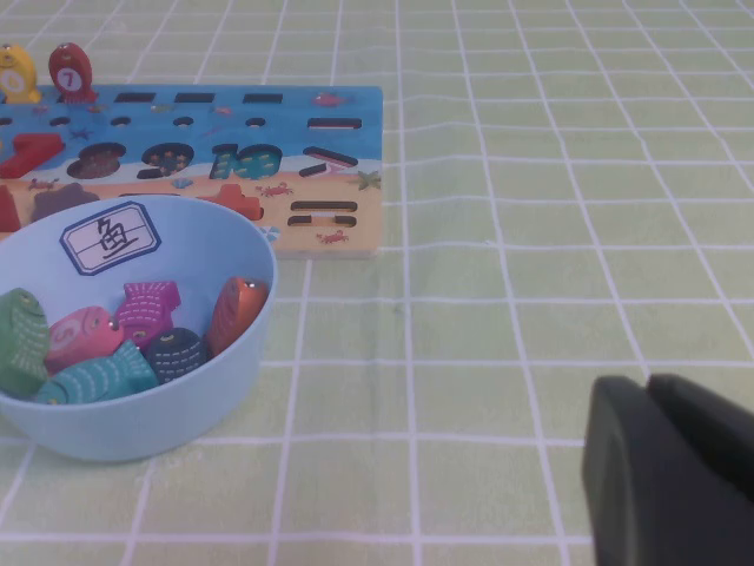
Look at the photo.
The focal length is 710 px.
(1) Tell me which of the red peg at (71,72) and the bowl at (153,419) is more distant from the lens.
Solution: the red peg
(2) What's the actual width across the red peg at (71,72)?
Solution: 2.6 cm
(3) Looking at this photo, what's the depth of the board at (354,142)?
Solution: 42.8 cm
